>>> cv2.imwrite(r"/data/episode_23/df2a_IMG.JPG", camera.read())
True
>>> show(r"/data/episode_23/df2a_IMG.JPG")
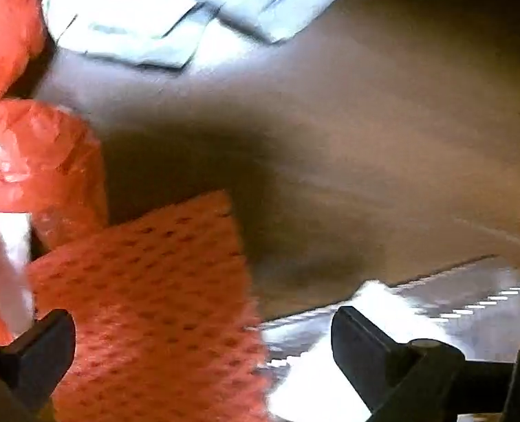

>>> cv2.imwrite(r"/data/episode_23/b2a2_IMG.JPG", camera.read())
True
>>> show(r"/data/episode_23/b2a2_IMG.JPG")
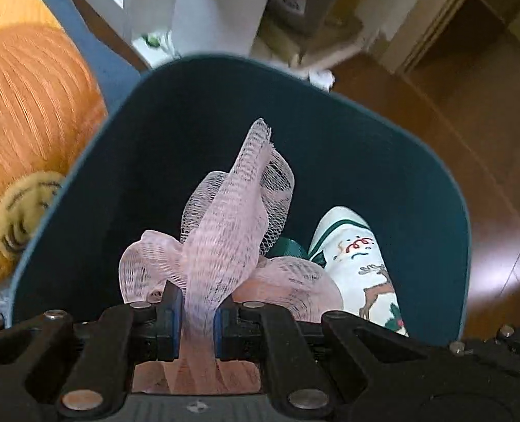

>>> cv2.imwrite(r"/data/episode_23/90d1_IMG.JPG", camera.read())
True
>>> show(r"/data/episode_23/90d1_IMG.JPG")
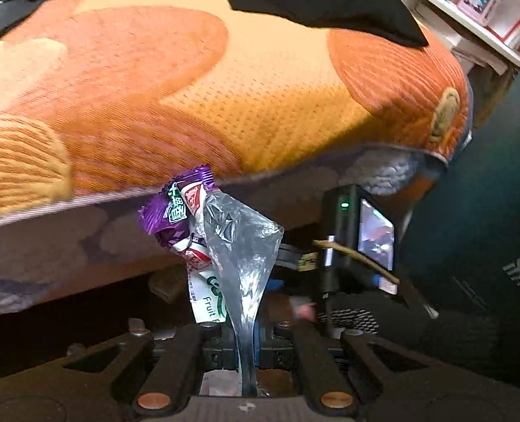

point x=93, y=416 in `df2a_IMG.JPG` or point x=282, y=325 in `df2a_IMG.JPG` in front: point x=93, y=416 in `df2a_IMG.JPG`
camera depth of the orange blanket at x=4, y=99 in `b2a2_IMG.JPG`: 22.9 cm
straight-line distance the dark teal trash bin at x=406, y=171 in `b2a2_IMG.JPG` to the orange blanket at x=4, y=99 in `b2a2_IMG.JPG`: 29.6 cm
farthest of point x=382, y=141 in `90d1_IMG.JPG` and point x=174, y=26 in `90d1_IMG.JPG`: point x=382, y=141 in `90d1_IMG.JPG`
